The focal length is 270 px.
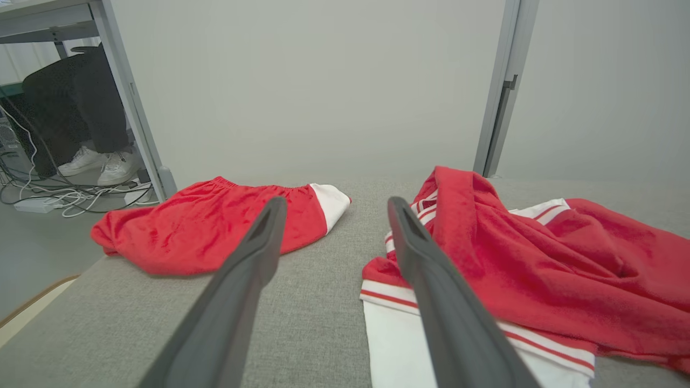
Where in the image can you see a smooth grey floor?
(37, 253)

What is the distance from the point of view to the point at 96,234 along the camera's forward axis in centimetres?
30.6

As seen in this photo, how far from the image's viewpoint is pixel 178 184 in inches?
34.64

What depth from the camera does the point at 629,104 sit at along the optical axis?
60.3 cm

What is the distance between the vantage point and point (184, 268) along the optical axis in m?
0.257

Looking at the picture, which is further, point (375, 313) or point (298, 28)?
point (298, 28)

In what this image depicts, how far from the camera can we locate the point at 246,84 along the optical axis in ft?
2.291

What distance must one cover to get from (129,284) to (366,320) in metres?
0.244

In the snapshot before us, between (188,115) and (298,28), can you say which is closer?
(298,28)

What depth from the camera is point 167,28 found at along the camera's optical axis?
654mm

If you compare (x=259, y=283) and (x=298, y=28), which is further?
(x=298, y=28)

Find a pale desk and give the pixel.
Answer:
(48,16)

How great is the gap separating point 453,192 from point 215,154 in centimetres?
75.9

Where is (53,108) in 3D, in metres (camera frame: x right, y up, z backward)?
(-1.434, 0.382, -1.221)

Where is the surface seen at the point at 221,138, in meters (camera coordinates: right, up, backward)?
(-0.367, 0.140, -0.782)

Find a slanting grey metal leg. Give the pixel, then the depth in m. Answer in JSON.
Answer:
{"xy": [129, 97], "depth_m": 0.772}

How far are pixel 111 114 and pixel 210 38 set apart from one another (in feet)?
2.953

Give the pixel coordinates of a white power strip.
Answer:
(35,204)

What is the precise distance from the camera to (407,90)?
65.6 centimetres

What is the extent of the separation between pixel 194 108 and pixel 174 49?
15.4cm

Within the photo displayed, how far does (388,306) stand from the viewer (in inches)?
8.70
